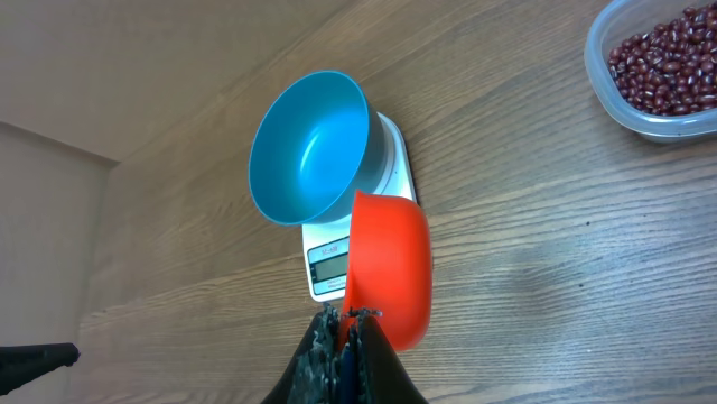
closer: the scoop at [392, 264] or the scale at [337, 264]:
scoop
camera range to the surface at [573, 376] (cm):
27.9
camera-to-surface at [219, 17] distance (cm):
56.5
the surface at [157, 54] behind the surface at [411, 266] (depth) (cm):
50.9
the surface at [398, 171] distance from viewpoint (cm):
39.5
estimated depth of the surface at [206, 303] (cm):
56.7
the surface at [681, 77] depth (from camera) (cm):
25.2
